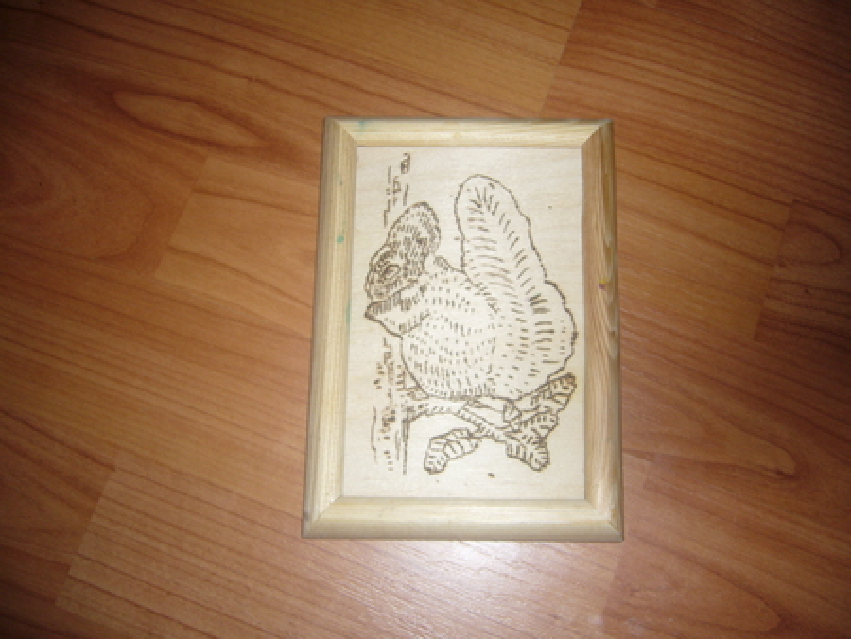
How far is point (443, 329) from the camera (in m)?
0.38
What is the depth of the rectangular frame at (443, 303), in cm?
38.8
